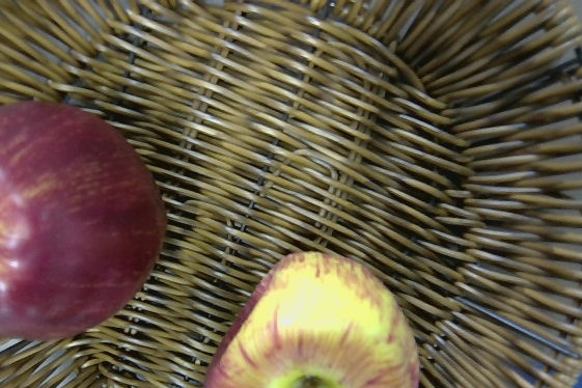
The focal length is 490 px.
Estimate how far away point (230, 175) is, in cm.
20.2
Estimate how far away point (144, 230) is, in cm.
15.9
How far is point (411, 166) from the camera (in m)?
0.196
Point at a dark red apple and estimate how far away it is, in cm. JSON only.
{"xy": [34, 218], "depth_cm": 12.5}
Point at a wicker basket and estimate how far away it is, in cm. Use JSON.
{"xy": [340, 136], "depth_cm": 19.7}
